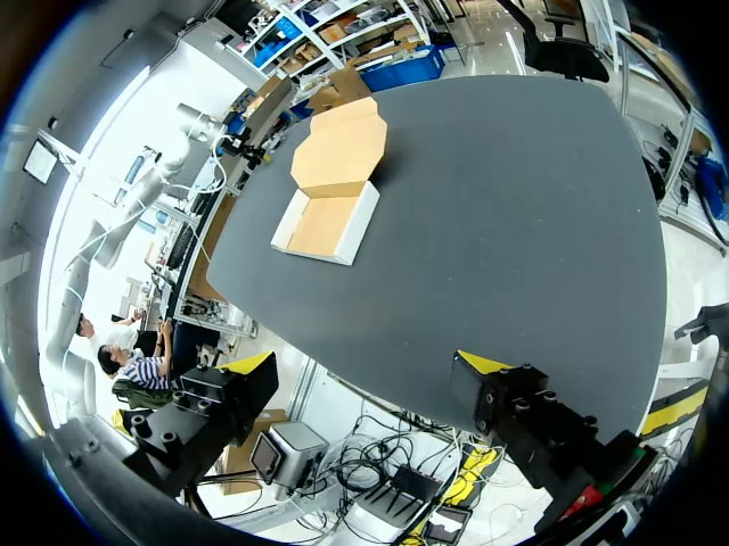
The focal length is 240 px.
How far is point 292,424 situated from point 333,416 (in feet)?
0.76

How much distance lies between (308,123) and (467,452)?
1.41m

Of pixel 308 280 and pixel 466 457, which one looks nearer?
pixel 308 280

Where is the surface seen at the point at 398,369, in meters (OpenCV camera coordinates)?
(0.039, 0.121, 0.286)

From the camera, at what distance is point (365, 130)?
379 mm

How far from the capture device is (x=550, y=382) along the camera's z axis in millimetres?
183

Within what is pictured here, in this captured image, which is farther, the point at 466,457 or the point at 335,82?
the point at 335,82

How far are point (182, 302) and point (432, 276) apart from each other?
152.6cm

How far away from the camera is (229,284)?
61.3cm

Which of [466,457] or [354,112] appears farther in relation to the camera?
[466,457]

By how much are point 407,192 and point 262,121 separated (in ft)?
7.23

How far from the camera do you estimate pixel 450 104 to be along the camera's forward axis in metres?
0.40

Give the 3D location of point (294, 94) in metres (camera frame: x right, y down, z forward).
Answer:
(-0.804, -1.975, 2.021)

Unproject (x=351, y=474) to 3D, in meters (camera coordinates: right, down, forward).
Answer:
(-0.074, 0.942, 0.825)

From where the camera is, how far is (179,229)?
3.978 feet

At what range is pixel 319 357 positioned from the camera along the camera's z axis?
0.36m

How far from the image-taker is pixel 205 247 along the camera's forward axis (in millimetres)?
1408

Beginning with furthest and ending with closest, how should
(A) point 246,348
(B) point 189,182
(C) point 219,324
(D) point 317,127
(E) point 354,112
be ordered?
(B) point 189,182, (A) point 246,348, (C) point 219,324, (D) point 317,127, (E) point 354,112

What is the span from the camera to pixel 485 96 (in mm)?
356

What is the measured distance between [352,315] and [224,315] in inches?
73.75

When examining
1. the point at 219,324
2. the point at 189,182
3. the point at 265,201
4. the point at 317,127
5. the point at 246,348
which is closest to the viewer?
the point at 317,127

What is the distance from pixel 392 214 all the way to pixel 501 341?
0.25 meters

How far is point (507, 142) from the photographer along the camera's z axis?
0.989 feet
